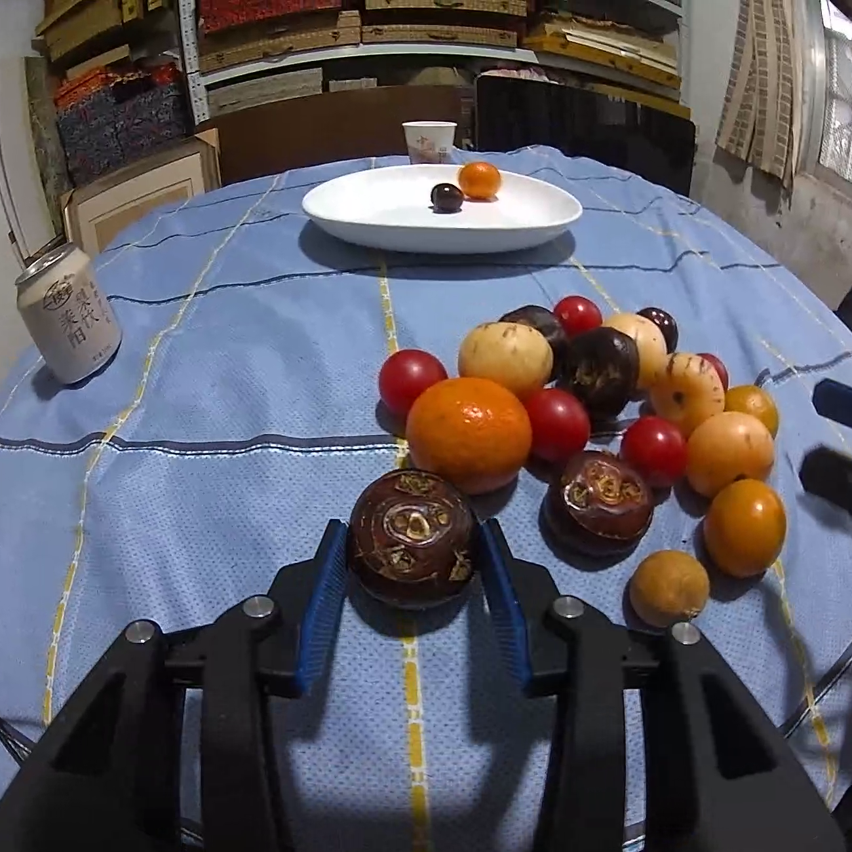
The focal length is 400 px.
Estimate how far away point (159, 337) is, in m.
0.235
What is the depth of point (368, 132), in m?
1.054
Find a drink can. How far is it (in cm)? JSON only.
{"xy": [73, 341], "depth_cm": 19.3}
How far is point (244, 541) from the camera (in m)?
0.139
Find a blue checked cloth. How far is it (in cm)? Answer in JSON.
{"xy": [237, 398], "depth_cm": 19.3}
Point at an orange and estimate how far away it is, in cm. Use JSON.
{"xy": [466, 427], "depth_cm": 13.1}
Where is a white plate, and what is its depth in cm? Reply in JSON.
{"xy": [379, 208], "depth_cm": 36.1}
